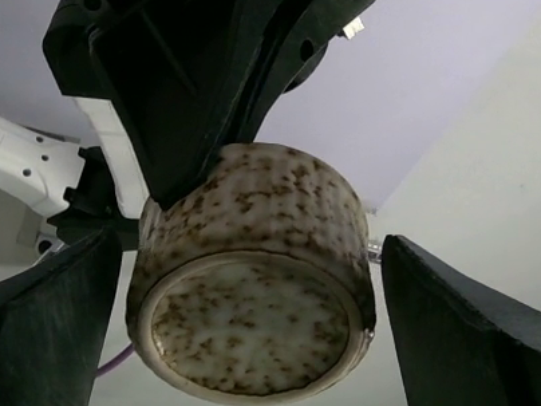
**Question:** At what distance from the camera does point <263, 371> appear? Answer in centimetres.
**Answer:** 14.5 centimetres

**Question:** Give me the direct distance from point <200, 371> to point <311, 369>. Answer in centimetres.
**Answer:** 3.0 centimetres

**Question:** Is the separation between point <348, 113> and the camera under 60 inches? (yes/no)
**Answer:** Yes

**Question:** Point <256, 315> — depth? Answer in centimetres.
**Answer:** 13.3 centimetres

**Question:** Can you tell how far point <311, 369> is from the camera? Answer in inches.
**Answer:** 5.7 inches

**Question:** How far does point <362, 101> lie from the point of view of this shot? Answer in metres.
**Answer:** 0.832 metres

